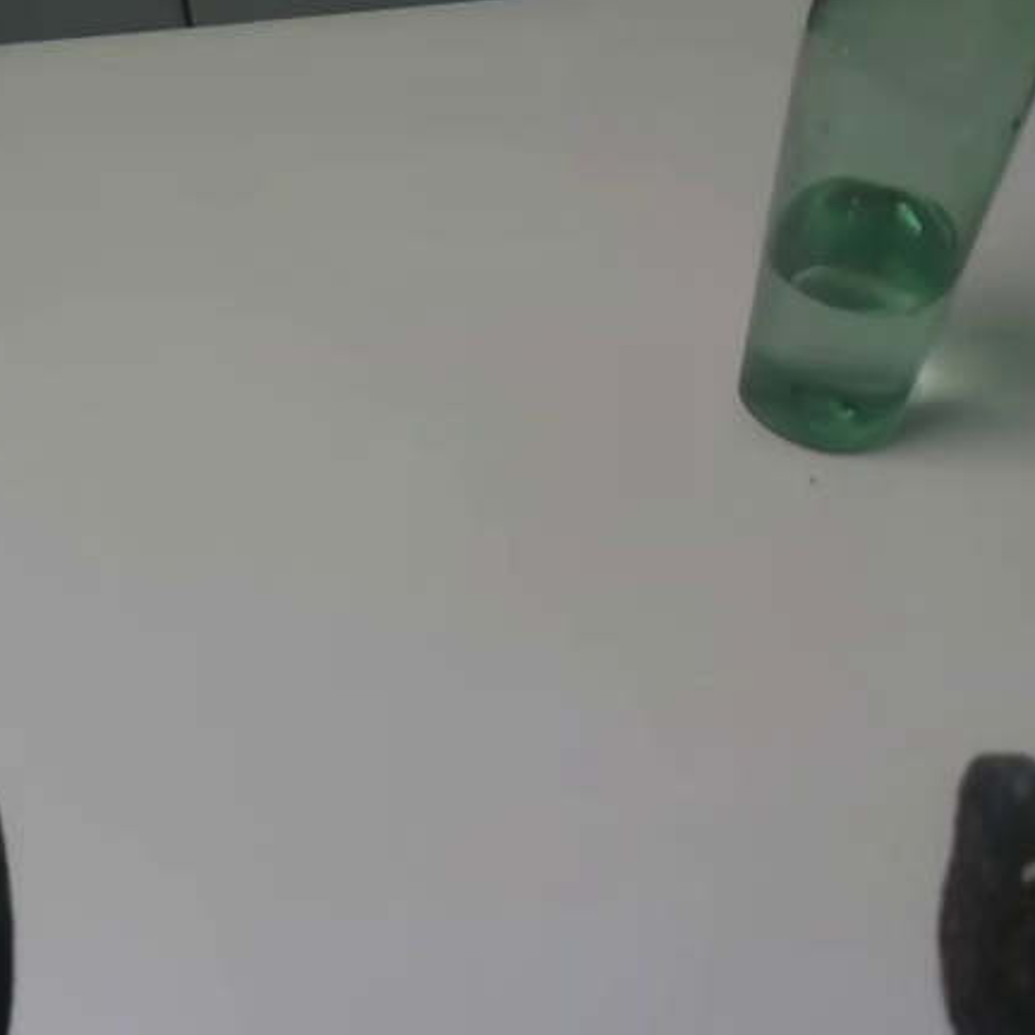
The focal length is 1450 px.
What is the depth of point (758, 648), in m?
0.448
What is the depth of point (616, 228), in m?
0.573
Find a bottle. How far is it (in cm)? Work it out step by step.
Position in the image: (925, 46)
Endpoints: (784, 134), (999, 180)
Apparent size = sqrt((999 - 784)**2 + (180 - 134)**2) = 220 px
Physical size ~ 6.0 cm
Depth = focal length * physical size / apparent size = 1450 * 6.0 / 220 = 39.5 cm
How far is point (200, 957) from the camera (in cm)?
39.0
